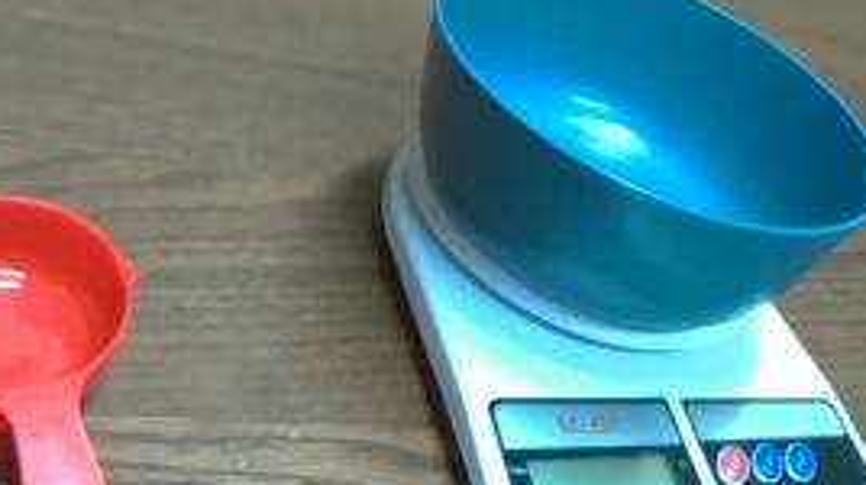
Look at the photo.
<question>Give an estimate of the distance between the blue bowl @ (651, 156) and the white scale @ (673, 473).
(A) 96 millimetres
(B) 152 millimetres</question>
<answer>B</answer>
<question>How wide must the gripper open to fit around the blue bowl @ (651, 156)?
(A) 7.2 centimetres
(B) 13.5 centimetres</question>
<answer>B</answer>
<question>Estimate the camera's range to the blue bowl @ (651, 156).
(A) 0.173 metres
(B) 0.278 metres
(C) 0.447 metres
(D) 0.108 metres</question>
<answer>C</answer>
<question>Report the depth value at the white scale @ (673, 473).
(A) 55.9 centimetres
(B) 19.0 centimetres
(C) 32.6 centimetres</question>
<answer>C</answer>
